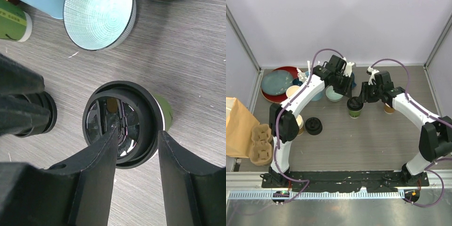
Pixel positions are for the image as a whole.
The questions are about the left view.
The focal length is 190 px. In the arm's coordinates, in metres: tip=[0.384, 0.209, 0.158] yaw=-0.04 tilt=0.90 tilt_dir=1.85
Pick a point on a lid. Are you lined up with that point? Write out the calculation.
Lid: pixel (131, 110)
Where the gripper would land, going straight down: (144, 132)
Gap right in the image ≈ -0.014 m
Gap up in the image ≈ 0.018 m
Image right, in the arm's axes = (cos(yaw), sin(yaw)) = (cos(-0.04), sin(-0.04)) = (0.999, -0.040)
Image up, in the arm's axes = (-sin(yaw), cos(yaw)) = (0.040, 0.999)
Move = gap right · image right + gap up · image up = -0.014 · (0.999, -0.040) + 0.018 · (0.040, 0.999) = (-0.013, 0.019) m
New position = tip + move = (0.384, 0.209) + (-0.013, 0.019) = (0.371, 0.228) m
Distance to move = √((-0.013)² + 0.019²) = 0.023 m
Lined up (within 0.02 m)? 0.023 ≥ 0.02, so no
